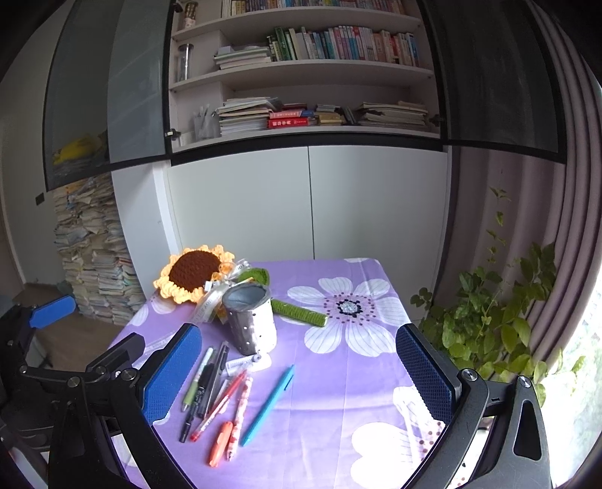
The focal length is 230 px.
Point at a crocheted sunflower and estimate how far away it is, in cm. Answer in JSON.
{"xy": [183, 279], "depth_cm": 46.4}
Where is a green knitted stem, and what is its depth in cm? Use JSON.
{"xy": [297, 313], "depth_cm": 40.6}
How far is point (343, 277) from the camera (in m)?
0.541
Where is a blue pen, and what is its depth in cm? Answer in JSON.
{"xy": [287, 375], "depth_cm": 29.4}
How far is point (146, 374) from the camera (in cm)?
6.7
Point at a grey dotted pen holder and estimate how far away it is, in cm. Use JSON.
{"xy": [241, 309], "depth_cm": 29.7}
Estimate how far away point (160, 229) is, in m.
0.747
